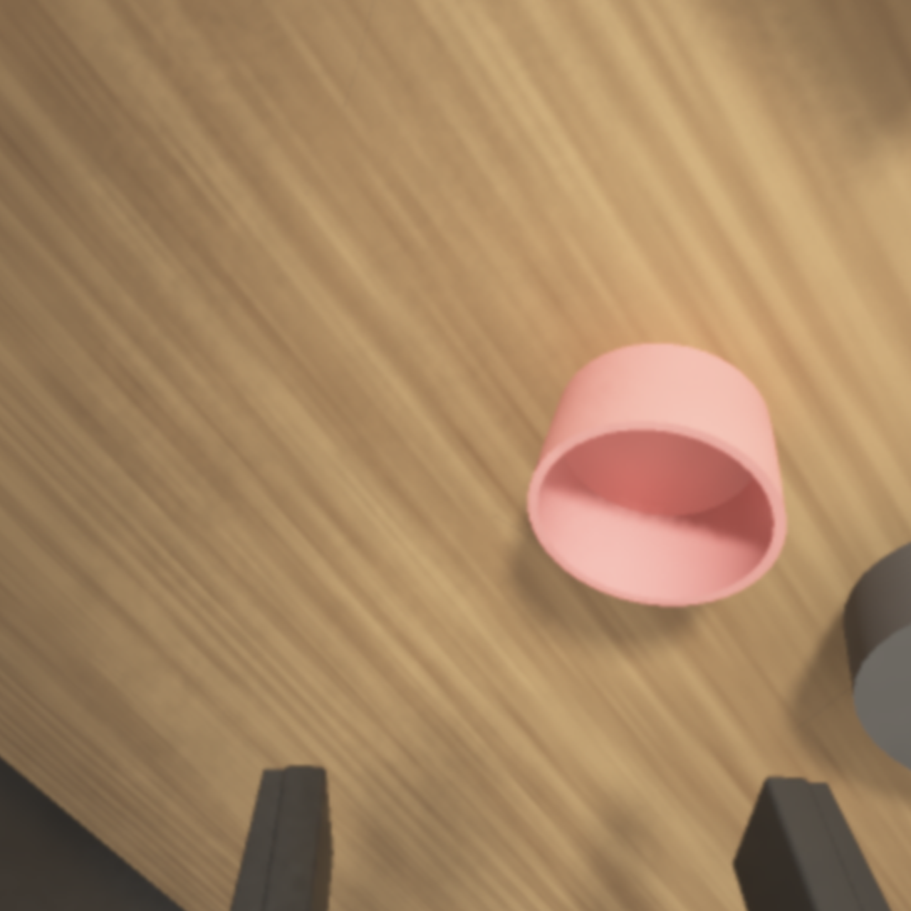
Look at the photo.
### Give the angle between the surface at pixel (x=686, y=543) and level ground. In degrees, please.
Around 87°.

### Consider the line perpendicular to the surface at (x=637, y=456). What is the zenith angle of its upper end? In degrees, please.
Around 0°.

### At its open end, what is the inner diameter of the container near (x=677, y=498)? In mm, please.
Around 40 millimetres.

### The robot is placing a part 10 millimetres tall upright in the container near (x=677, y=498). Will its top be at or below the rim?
Yes.

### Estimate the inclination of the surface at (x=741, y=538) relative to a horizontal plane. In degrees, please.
Around 88°.

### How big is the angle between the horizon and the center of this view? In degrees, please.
Around 48°.

